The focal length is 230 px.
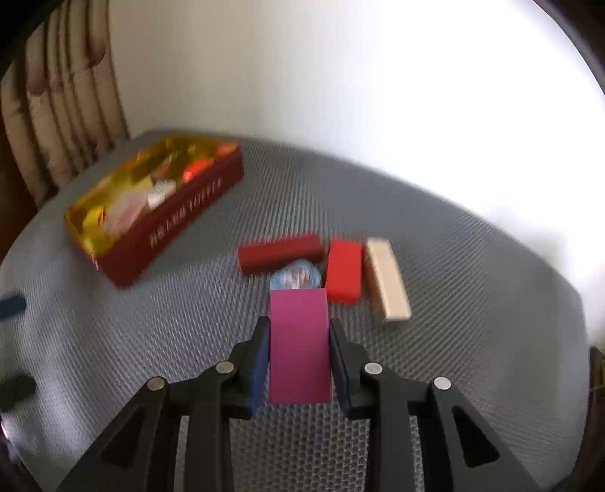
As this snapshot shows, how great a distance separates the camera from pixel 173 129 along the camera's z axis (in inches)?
19.43

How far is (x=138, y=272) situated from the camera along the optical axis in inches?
8.58

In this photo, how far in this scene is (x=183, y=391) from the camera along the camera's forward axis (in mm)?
65

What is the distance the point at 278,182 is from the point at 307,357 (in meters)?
0.278

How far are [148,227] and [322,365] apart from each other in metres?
0.229

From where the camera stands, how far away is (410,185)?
34.7 cm

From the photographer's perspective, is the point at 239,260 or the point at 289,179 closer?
the point at 239,260

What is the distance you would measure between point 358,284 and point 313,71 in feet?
1.145

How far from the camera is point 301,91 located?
33.2 cm

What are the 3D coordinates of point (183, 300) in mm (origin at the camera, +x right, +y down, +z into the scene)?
(-116, 40, 205)

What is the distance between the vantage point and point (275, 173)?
13.53 inches

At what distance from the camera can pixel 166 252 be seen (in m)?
0.242

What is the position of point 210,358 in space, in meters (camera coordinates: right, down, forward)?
(-0.077, 0.083, 0.172)

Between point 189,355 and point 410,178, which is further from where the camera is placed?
point 410,178

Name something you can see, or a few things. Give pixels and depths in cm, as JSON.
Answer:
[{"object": "magenta block", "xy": [298, 348], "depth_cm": 10.6}, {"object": "blue tin", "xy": [297, 275], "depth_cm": 20.8}]

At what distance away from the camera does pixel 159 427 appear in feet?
0.146

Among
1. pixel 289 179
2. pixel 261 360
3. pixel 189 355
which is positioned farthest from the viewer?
pixel 289 179

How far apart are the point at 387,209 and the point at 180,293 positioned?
0.906 feet
